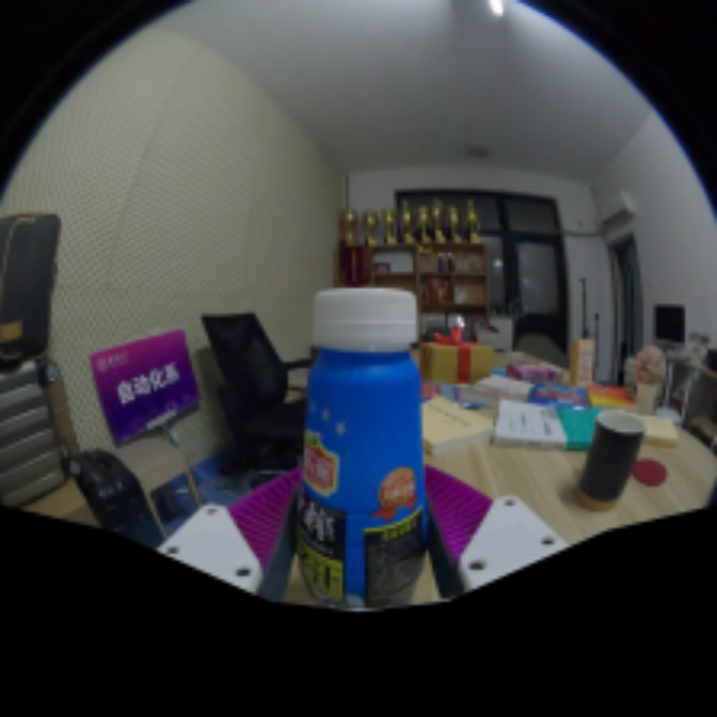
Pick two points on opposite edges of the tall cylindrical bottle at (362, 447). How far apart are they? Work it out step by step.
Real size ≈ 4.0 cm
Edges: (305, 444), (420, 451)
Apparent size = √((420 − 305)² + (451 − 444)²) = 115 px
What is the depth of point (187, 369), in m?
1.303
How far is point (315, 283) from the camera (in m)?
2.888
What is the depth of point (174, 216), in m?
1.100
